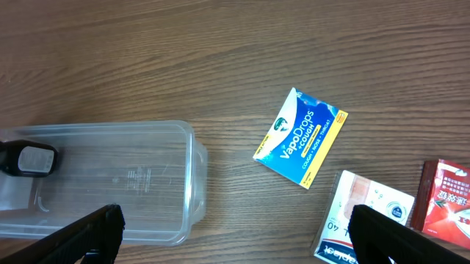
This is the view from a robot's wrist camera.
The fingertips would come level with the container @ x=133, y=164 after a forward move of 0.247 m.
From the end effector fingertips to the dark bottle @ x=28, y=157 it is 0.393 m.
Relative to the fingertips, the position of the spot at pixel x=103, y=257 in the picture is lower.
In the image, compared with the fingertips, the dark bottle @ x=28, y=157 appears higher.
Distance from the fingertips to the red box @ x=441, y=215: 0.295 m.
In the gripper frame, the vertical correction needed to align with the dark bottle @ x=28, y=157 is 0.108 m down.
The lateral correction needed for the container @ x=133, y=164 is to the left.
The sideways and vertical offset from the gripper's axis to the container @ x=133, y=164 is 0.159 m left and 0.134 m down.
